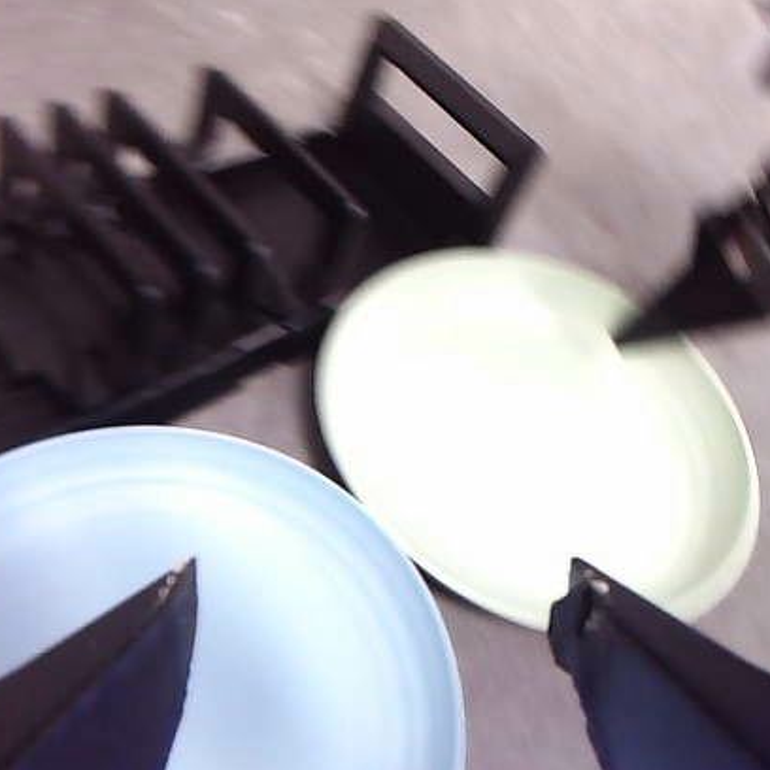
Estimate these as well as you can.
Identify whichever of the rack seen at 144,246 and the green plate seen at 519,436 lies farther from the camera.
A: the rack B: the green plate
B

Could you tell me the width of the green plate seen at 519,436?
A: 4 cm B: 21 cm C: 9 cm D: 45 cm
B

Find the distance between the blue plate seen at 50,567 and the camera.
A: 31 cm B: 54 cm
A

